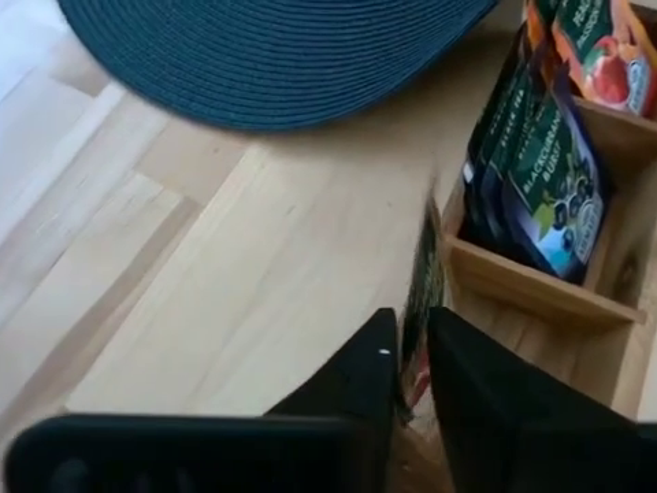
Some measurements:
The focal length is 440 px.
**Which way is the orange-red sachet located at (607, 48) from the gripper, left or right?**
right

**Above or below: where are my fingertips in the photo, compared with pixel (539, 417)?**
above

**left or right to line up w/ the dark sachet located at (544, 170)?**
right

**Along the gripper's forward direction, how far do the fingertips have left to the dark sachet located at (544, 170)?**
6.9 cm

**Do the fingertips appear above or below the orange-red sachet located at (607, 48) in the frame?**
below

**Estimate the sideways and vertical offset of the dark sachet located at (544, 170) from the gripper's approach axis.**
right 5.9 cm / up 2.7 cm

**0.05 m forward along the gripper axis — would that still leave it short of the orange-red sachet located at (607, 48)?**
yes

